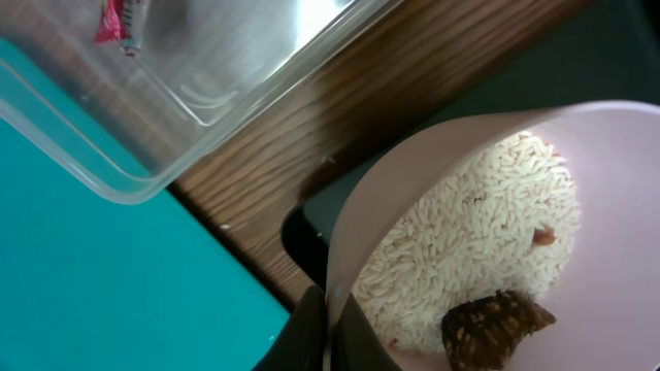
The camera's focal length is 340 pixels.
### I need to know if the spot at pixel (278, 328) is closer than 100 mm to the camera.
No

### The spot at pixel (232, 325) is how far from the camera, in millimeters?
About 305 mm

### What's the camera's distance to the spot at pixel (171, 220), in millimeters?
About 266 mm

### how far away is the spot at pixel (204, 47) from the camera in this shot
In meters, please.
About 0.220 m

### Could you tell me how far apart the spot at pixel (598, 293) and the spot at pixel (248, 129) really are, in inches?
About 8.4 in

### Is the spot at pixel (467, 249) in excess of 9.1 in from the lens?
No

